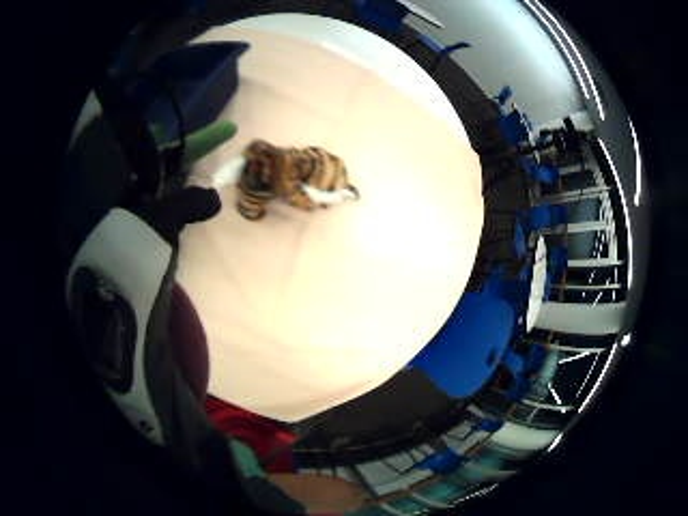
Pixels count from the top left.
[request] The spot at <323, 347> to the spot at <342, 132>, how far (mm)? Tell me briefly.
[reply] Close to 374 millimeters.
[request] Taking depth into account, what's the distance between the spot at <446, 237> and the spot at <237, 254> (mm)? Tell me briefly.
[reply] I get 420 millimeters.
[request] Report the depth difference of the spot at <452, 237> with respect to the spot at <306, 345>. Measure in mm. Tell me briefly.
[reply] Roughly 116 millimeters farther from the camera.
